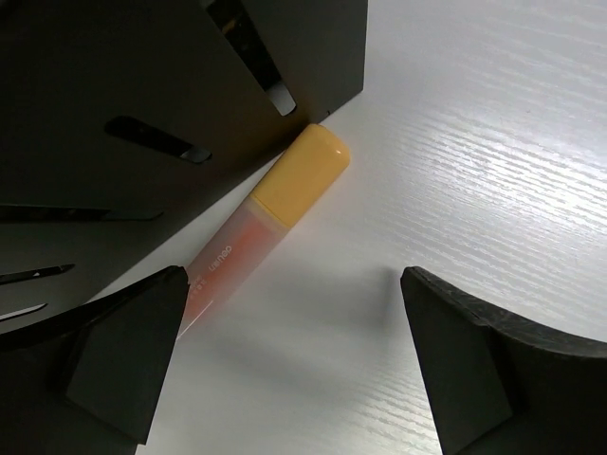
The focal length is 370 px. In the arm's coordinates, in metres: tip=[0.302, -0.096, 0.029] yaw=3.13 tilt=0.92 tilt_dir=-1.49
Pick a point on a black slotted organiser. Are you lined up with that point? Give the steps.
Black slotted organiser: pixel (141, 113)
Spot straight below the gripper: (297, 269)
Gap right in the image: about -0.018 m
Gap up in the image: about 0.040 m
Image right, in the arm's axes = (cos(yaw), sin(yaw)) = (cos(3.13), sin(3.13)) = (-1.000, 0.012)
Image up, in the arm's axes = (-sin(yaw), cos(yaw)) = (-0.012, -1.000)
Move = gap right * image right + gap up * image up = -0.018 * (-1.000, 0.012) + 0.040 * (-0.012, -1.000) = (0.018, -0.040) m
Target = tip + move = (0.302, -0.096) + (0.018, -0.040) = (0.320, -0.136) m
Length of the move = sqrt(0.018^2 + (-0.040)^2) = 0.044 m
Lined up (within 0.02 m)? 0.044 >= 0.02, so no
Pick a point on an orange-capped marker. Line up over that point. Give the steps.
Orange-capped marker: pixel (285, 194)
Spot straight below the gripper: (297, 269)
Gap right in the image: about -0.002 m
Gap up in the image: about 0.032 m
Image right, in the arm's axes = (cos(yaw), sin(yaw)) = (cos(3.13), sin(3.13)) = (-1.000, 0.012)
Image up, in the arm's axes = (-sin(yaw), cos(yaw)) = (-0.012, -1.000)
Move = gap right * image right + gap up * image up = -0.002 * (-1.000, 0.012) + 0.032 * (-0.012, -1.000) = (0.002, -0.032) m
Target = tip + move = (0.302, -0.096) + (0.002, -0.032) = (0.304, -0.128) m
Length of the move = sqrt(0.002^2 + (-0.032)^2) = 0.032 m
Lined up before moving (within 0.02 m)? 0.032 >= 0.02, so no
